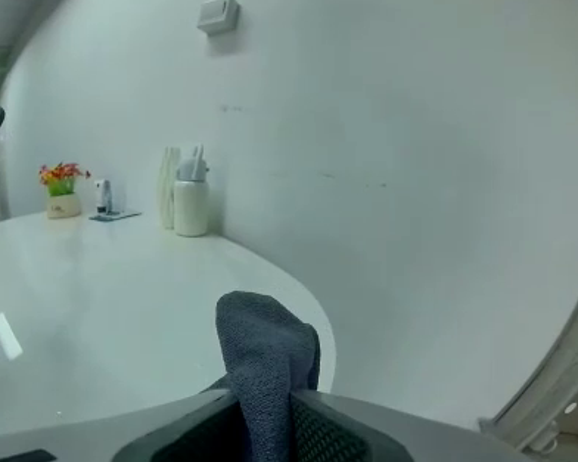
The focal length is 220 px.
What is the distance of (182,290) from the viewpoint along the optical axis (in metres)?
0.283

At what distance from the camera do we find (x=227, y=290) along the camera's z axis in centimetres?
30.5

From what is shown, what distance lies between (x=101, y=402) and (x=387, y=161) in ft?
1.811

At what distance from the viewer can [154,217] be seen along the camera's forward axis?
2.159ft

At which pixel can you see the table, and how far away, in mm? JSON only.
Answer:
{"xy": [93, 295], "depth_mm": 225}

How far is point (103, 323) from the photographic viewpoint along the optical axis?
0.182 meters

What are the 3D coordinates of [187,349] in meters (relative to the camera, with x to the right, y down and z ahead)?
(-0.099, 0.112, 0.181)

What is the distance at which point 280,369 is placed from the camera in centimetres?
9.3

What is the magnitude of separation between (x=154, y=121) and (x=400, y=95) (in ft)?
2.157

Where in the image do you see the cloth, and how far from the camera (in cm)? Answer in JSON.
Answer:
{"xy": [269, 354], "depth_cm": 9.8}

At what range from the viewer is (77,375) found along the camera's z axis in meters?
0.114

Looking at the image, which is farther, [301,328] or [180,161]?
[180,161]

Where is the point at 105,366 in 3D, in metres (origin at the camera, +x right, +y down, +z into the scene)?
(-0.164, 0.112, 0.134)

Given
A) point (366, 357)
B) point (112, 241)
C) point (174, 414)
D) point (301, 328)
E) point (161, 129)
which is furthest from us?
point (161, 129)

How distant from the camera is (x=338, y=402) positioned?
77 millimetres

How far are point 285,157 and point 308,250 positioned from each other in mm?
219

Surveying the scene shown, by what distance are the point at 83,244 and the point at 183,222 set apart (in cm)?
24.0

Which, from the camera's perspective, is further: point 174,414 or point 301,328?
point 301,328

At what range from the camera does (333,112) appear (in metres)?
0.460
